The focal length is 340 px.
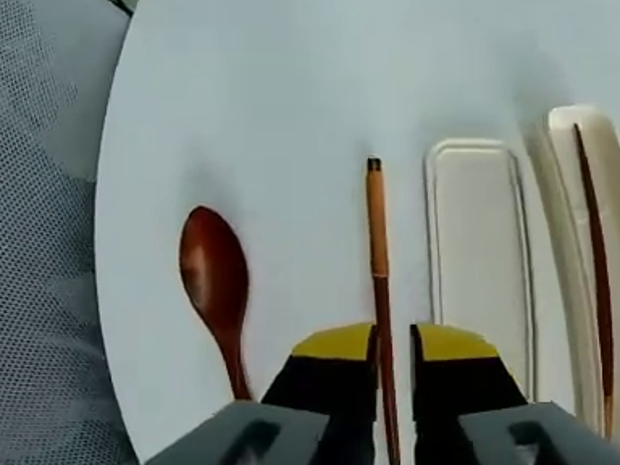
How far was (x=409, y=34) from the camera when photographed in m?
0.196

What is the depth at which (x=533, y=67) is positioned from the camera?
0.575 feet

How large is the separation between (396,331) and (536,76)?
0.188 meters

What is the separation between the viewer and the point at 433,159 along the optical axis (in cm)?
17.5

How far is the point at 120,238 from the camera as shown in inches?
8.02

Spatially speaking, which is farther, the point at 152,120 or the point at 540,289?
the point at 152,120

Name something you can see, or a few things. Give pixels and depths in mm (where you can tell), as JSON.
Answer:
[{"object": "loose chopstick", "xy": [383, 326]}, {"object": "wooden spoon", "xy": [218, 288], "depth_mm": 171}, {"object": "bench", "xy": [386, 5], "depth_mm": 204}]

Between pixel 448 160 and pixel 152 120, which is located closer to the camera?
pixel 448 160

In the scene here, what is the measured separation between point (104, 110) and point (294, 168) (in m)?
0.190

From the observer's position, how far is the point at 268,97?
0.667ft

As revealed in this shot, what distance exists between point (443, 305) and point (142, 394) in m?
0.189

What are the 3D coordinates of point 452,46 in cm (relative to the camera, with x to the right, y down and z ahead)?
(9.2, -12.4, 18.9)

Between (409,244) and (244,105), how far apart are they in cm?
13.2

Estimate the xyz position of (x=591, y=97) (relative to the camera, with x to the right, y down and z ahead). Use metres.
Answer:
(0.193, -0.088, 0.163)

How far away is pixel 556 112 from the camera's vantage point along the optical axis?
143mm

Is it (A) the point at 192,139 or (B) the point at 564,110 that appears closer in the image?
(B) the point at 564,110

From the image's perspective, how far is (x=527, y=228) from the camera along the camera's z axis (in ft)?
0.520

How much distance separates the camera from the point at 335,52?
0.202 meters
